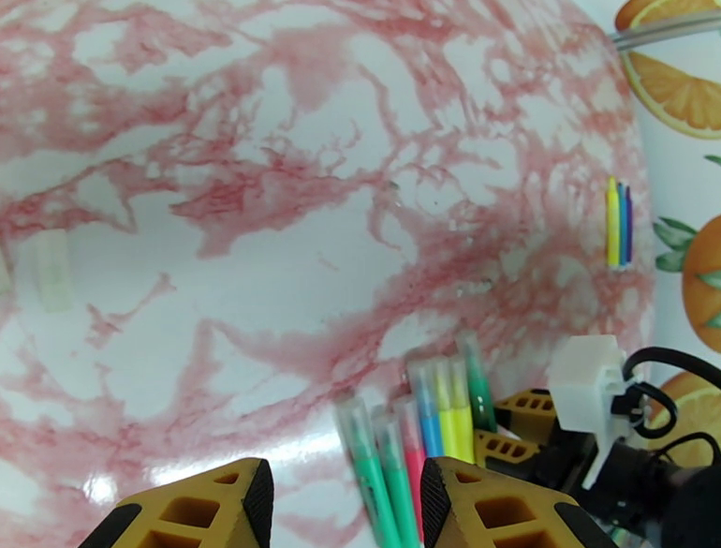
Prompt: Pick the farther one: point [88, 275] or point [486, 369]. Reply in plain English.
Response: My answer is point [486, 369].

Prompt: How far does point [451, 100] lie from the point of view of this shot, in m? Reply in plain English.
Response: Close to 0.267 m.

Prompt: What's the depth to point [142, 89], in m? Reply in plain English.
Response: It's about 0.157 m away.

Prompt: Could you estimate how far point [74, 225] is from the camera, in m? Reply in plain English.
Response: About 0.143 m from the camera.

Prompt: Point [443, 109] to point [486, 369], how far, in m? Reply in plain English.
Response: Just about 0.195 m.

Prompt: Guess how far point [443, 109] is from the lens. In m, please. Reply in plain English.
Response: The depth is 0.263 m.

